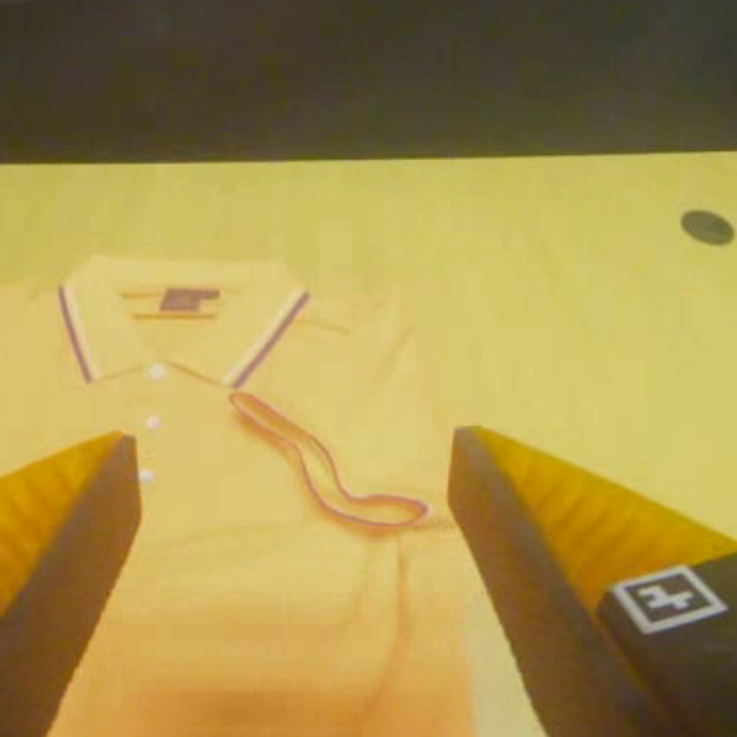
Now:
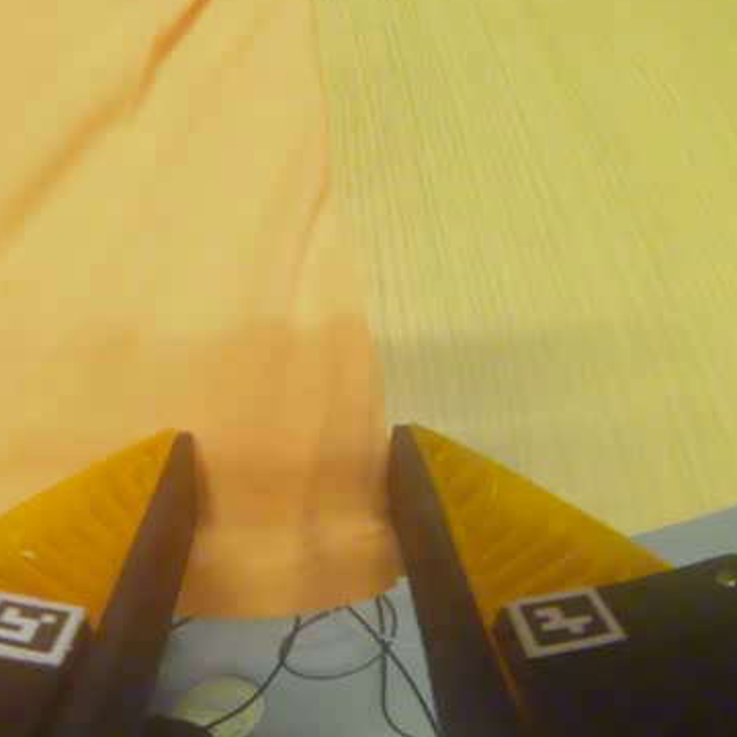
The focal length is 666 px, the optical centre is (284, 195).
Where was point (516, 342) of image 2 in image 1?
out of view
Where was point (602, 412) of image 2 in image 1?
out of view
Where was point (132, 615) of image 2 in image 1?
on the gripper
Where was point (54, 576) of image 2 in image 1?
on the gripper
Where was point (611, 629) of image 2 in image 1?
on the gripper
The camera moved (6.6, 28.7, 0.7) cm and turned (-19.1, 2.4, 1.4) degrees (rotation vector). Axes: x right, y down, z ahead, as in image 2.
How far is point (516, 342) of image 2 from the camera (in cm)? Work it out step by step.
Same point in image 1: out of view, so can't triangulate
Depth ≈ 17.7 cm
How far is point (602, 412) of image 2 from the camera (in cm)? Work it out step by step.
Same point in image 1: out of view, so can't triangulate
Depth ≈ 16.1 cm
